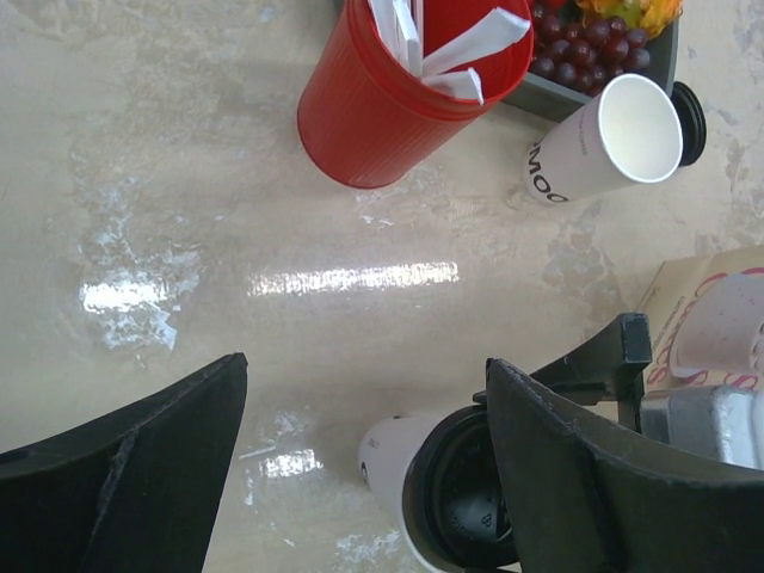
<question>I need to center on the lidless white cup seen at column 622, row 142. Shift left or right?</question>
<answer>Right.</answer>
<question>Tell the distance of the fingers tips to the red cup seen at column 370, row 122. A rough figure will do.</question>
<answer>186 mm.</answer>
<question>What is the depth gap between the gripper fingertips and the lidless white cup seen at column 622, row 142, along the approach direction only? A rough figure will do.</question>
<answer>259 mm.</answer>
